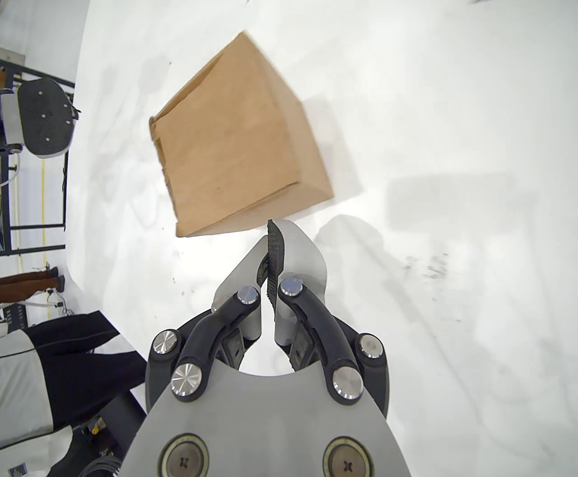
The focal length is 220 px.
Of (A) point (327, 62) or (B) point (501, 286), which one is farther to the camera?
(A) point (327, 62)

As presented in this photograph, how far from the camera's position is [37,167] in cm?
218.1

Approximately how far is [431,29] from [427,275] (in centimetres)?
15.8

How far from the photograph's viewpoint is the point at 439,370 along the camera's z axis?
0.135 m

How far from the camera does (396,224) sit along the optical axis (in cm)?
14.2

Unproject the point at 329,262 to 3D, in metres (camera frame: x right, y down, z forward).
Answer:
(0.042, 0.023, 0.168)

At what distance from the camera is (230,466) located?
0.042 meters

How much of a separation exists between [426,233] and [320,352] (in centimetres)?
11.5

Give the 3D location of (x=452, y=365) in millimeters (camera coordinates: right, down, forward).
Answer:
(118, 87, 131)

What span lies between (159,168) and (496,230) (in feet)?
1.046

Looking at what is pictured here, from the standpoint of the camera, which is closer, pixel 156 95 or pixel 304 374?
pixel 304 374

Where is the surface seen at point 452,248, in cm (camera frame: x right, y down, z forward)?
(11.1, 0.9, 12.7)

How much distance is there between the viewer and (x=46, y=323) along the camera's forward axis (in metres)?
0.718

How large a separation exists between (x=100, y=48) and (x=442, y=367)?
0.578 m

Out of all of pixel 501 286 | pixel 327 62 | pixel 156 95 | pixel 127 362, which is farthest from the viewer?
pixel 127 362

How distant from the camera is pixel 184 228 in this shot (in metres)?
0.129

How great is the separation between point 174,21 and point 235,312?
1.069 ft

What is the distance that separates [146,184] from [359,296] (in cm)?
28.0

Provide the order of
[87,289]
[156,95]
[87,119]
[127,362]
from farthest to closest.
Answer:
[127,362], [87,289], [87,119], [156,95]

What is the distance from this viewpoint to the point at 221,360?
2.70 inches

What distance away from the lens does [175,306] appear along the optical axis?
10.68 inches

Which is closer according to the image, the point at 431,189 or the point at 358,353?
the point at 358,353

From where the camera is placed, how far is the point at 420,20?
4.76 inches
